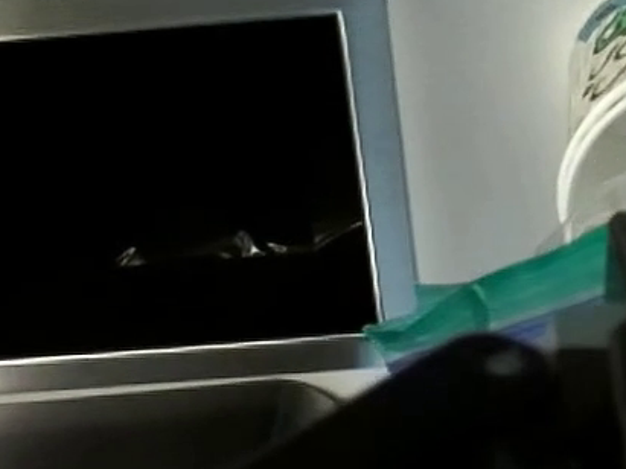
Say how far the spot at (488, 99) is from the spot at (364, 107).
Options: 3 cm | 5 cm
5 cm
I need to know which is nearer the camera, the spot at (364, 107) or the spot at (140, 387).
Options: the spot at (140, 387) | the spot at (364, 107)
the spot at (364, 107)
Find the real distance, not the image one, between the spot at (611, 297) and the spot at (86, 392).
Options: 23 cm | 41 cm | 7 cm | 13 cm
41 cm
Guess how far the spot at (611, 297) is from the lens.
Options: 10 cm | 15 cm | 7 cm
15 cm
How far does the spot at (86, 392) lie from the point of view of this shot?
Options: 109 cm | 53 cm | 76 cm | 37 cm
53 cm
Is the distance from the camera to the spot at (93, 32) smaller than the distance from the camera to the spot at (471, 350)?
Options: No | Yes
No
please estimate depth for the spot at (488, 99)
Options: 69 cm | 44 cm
44 cm
